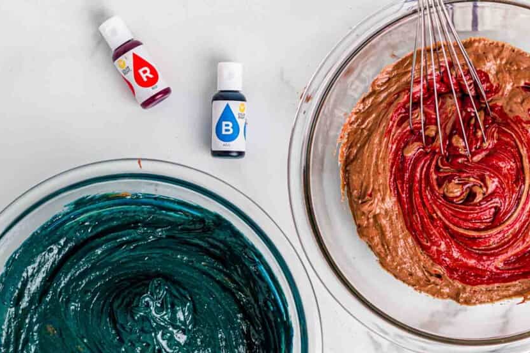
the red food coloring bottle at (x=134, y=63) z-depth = 69 cm
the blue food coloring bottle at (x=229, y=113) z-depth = 68 cm
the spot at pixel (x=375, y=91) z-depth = 68 cm
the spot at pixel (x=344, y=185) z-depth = 69 cm
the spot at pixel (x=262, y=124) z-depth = 71 cm
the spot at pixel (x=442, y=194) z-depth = 68 cm
